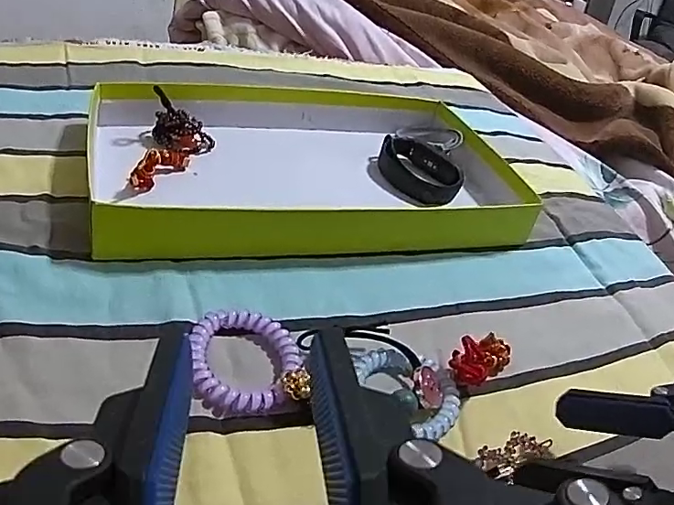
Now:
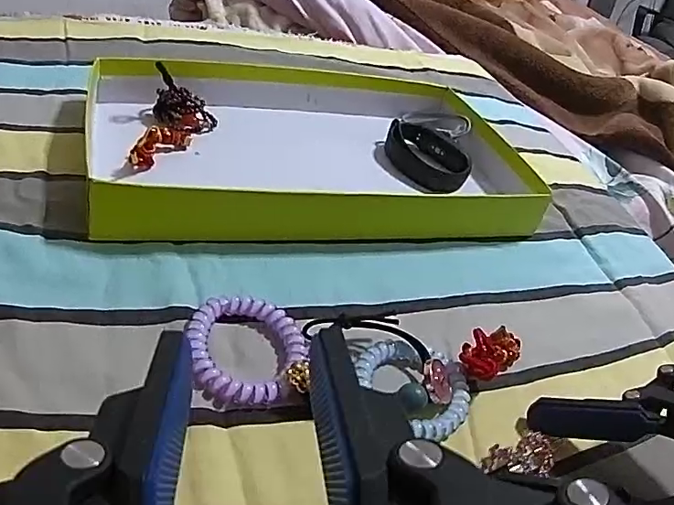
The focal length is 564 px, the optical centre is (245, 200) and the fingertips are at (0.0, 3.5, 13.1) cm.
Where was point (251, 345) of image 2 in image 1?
[249, 356]
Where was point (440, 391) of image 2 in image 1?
[430, 397]
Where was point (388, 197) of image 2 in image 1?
[381, 211]
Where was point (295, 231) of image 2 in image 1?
[291, 247]
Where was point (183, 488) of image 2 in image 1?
[182, 491]
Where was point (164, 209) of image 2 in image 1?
[163, 229]
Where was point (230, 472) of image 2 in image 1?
[228, 476]
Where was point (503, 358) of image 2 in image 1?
[493, 363]
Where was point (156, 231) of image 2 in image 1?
[157, 250]
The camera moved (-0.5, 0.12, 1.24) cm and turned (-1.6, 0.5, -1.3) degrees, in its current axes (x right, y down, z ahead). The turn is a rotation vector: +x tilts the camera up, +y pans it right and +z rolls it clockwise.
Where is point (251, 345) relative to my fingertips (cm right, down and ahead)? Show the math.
Same point in image 1: (249, 356)
Lens distortion: too large to triangulate
Depth ≈ 23.3 cm
Right of the camera = (x - centre x) · depth / focal length = (251 - 245) · 23.3 / 564 = 0.2 cm
Down from the camera = (y - centre y) · depth / focal length = (345 - 200) · 23.3 / 564 = 6.0 cm
Offset = (right, down, depth) - fingertips = (0.2, 6.0, 23.3) - (0.0, 3.5, 13.1) = (0.2, 2.5, 10.2) cm
Between the fingers? no
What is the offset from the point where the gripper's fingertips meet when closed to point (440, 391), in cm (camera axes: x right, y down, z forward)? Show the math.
Same point in image 1: (430, 397)
Lens distortion: too large to triangulate
Depth ≈ 21.3 cm
Right of the camera ≈ 8.0 cm
Down from the camera ≈ 7.9 cm
Offset = (right, down, depth) - fingertips = (8.0, 7.9, 21.3) - (0.0, 3.5, 13.1) = (8.0, 4.4, 8.2) cm
Between the fingers? no
